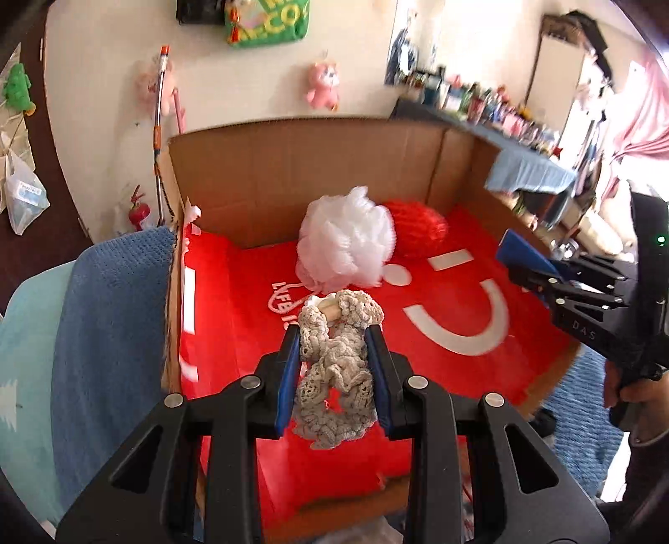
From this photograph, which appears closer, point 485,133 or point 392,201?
point 392,201

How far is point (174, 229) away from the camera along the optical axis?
0.182 m

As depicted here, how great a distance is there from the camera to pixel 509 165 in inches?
32.00

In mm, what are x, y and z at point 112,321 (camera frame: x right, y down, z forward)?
(-220, 54, 185)

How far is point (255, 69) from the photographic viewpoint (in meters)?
0.834

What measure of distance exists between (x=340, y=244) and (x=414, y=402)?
0.506 feet

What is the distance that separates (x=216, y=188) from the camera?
210mm

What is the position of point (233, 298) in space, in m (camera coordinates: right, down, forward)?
(-0.084, 0.027, 0.208)

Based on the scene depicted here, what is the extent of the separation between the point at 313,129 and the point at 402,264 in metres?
0.167

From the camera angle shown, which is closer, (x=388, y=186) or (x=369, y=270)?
(x=369, y=270)

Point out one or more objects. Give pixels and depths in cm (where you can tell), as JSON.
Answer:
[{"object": "white mesh pouf", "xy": [347, 242]}, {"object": "cardboard box", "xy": [293, 167], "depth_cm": 22.3}, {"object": "beige crocheted net bag", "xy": [335, 373]}, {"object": "red mesh ball", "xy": [418, 230]}]

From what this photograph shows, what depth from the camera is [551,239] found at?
147.3 centimetres

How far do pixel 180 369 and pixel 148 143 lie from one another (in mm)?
1243

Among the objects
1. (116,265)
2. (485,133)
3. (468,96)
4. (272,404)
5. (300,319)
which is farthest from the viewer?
(468,96)

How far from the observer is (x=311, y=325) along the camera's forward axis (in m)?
0.114

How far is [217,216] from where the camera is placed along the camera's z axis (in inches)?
9.02

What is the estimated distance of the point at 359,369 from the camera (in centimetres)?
9.7

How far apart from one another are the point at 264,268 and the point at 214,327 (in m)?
0.093
